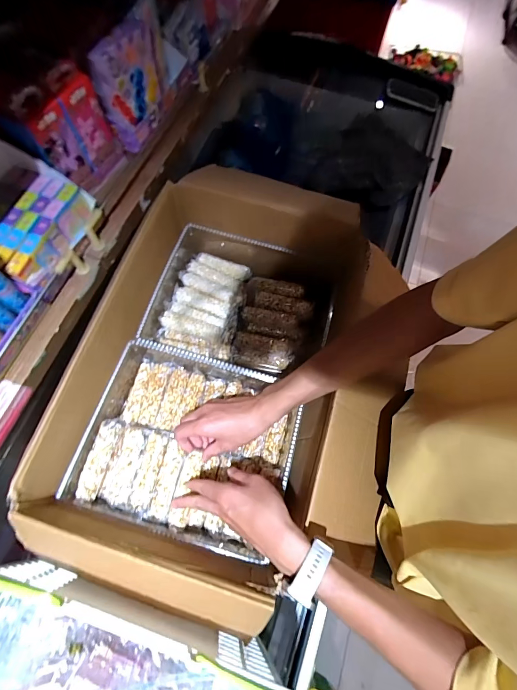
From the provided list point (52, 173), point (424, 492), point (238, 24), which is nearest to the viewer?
point (424, 492)

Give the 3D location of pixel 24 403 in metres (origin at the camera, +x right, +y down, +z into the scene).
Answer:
(-0.300, 0.075, 0.418)

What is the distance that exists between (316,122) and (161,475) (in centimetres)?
136.5

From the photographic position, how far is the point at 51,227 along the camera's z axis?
0.431 metres

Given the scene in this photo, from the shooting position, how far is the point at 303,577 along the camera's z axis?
0.306 metres

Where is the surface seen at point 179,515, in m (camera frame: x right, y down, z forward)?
(-0.111, 0.239, 0.457)

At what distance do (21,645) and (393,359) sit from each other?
563 mm

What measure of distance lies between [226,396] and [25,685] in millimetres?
400

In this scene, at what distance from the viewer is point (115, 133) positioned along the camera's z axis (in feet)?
1.718

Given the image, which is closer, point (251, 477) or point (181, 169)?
point (251, 477)

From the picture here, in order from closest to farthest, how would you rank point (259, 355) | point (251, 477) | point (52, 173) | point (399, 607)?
point (399, 607), point (251, 477), point (52, 173), point (259, 355)

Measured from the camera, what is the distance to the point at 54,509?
1.331ft

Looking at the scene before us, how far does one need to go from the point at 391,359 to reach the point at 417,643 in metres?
0.267

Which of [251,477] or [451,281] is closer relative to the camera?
[451,281]

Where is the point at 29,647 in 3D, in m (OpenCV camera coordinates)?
(-0.273, 0.361, 0.389)

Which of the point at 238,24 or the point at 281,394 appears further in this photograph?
the point at 238,24

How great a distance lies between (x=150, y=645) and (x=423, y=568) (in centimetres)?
30.6

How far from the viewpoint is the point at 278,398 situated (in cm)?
41.3

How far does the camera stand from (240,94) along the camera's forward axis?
4.011ft

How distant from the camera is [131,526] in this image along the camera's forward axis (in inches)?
16.78

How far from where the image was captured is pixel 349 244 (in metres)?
0.539

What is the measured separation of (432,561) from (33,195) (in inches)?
24.96

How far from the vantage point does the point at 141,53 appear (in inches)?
19.55
